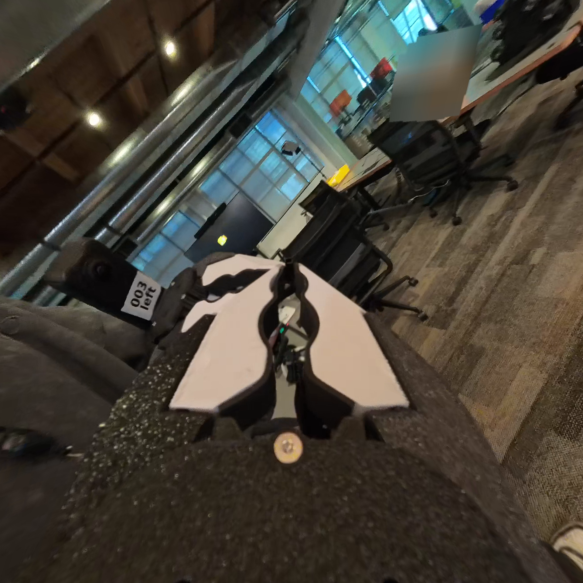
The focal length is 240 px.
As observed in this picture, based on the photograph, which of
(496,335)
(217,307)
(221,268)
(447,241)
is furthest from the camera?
(447,241)

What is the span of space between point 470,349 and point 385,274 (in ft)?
2.105

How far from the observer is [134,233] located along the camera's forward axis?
4931 millimetres

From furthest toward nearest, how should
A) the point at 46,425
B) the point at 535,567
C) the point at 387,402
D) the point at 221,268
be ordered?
the point at 46,425
the point at 221,268
the point at 387,402
the point at 535,567

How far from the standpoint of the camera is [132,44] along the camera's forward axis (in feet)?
8.022

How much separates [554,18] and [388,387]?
2.356 m

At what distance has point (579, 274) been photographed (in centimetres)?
113.0

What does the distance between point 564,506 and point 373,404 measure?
1.252 metres

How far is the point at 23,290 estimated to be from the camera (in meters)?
3.017

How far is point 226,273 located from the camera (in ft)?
0.622

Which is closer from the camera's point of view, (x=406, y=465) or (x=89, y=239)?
(x=406, y=465)

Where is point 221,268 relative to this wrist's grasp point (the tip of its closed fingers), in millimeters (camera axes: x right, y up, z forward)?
(-56, 4, 47)

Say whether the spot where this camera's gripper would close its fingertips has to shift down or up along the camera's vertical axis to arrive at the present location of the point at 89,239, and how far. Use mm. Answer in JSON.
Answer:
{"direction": "up", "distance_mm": 25}

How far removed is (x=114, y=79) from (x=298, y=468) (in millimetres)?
3890

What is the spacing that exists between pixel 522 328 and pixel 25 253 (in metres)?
4.529

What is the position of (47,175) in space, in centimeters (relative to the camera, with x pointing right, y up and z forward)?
(-271.8, 128.7, 272.5)

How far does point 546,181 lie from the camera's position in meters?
1.619

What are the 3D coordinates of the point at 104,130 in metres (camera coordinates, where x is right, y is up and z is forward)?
(-2.251, 1.947, 2.951)

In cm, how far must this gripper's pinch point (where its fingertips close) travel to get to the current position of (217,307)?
6.2

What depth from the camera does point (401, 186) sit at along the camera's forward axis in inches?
123.97

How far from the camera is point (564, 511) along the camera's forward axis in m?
0.753

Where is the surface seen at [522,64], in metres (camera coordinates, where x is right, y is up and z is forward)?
(1.293, 1.271, 1.372)

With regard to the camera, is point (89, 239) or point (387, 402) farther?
point (89, 239)

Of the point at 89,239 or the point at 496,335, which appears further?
the point at 496,335

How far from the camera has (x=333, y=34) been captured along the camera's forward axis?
15.885ft

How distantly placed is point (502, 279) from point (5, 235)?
15.338 feet

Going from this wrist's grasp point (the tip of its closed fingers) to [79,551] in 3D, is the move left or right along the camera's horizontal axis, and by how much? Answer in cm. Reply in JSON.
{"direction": "left", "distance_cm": 3.3}
